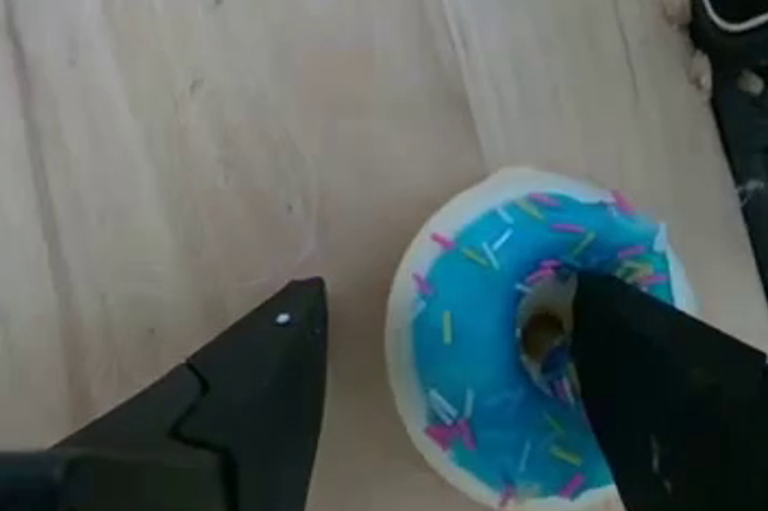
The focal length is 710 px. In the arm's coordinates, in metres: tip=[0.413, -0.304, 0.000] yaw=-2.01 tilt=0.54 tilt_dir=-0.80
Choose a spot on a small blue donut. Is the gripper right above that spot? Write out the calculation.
Small blue donut: pixel (536, 340)
Going straight down, the gripper lands at: (442, 292)
Error right in the picture: about 0.012 m
Error up in the picture: about -0.007 m
Picture right, in the arm's axes = (cos(yaw), sin(yaw)) = (cos(-2.01), sin(-2.01)) = (-0.425, -0.905)
Picture up, in the arm's axes = (-sin(yaw), cos(yaw)) = (0.905, -0.425)
Move = error right * picture right + error up * picture up = 0.012 * (-0.425, -0.905) + (-0.007) * (0.905, -0.425) = (-0.011, -0.008) m
Target = tip + move = (0.413, -0.304) + (-0.011, -0.008) = (0.402, -0.312) m
Length of the move = sqrt((-0.011)^2 + (-0.008)^2) = 0.014 m
Lined up (within 0.02 m)? 0.014 < 0.02, so yes
